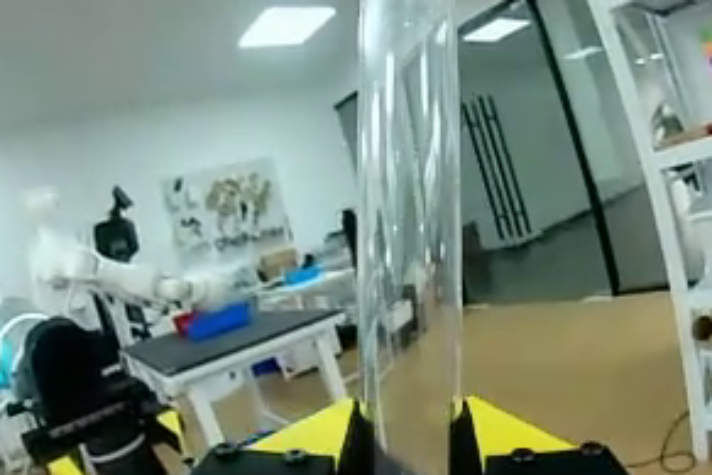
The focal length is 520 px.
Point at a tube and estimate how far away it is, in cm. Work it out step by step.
Position in the image: (409, 219)
Endpoints: (360, 348), (458, 348)
Size in the image = 458 - 360 = 98 px
Actual size ≈ 1.9 cm
Distance = focal length * actual size / size in the image = 520 * 1.9 / 98 = 10.1 cm
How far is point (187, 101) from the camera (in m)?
4.48
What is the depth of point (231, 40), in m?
3.81
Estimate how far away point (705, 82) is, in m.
1.60
